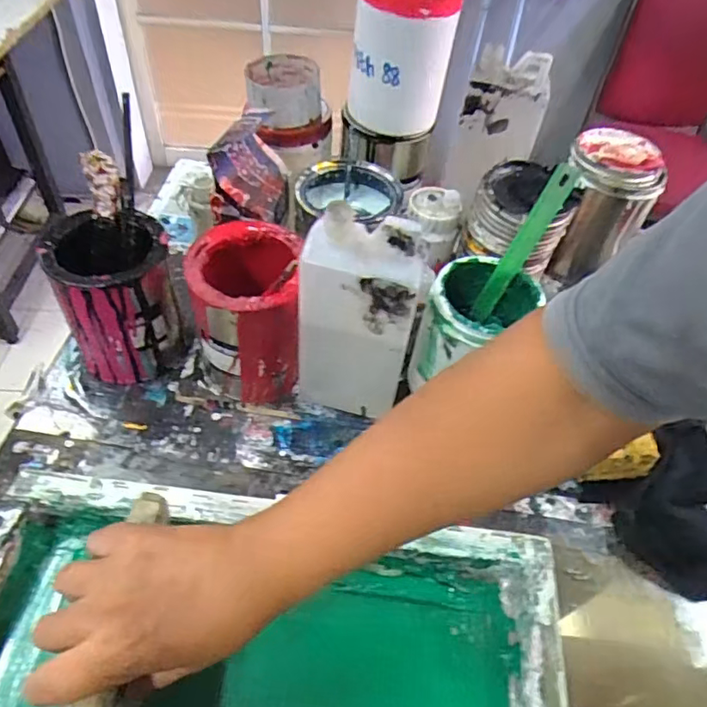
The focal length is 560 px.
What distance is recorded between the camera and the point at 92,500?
46.4 centimetres

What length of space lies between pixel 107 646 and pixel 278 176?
452 mm

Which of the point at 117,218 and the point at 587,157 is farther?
the point at 587,157

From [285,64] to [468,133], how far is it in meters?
0.23

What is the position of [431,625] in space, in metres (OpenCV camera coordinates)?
(0.062, 0.218, 0.450)

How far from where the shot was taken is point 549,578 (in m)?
0.45

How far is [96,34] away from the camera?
1.68 metres

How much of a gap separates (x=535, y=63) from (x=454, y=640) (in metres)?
0.60

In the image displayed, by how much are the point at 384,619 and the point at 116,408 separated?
1.083ft

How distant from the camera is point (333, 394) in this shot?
54.6 centimetres

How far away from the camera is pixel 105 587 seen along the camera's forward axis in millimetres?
321

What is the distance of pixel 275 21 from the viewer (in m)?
1.85

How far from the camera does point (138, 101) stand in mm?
2029

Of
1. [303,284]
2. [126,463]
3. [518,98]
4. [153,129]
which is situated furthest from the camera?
[153,129]

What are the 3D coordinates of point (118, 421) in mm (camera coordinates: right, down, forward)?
(-233, 68, 557)

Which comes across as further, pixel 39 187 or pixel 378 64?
pixel 39 187

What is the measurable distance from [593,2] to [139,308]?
1725 mm

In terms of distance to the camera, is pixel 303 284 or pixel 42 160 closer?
pixel 303 284

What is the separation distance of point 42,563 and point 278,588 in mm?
258

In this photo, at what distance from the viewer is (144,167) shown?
2.16m

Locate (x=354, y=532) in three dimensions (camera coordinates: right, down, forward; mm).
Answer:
(1, 103, 321)

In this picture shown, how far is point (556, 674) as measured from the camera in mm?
406

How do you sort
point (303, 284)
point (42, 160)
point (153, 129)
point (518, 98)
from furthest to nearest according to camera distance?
1. point (153, 129)
2. point (42, 160)
3. point (518, 98)
4. point (303, 284)
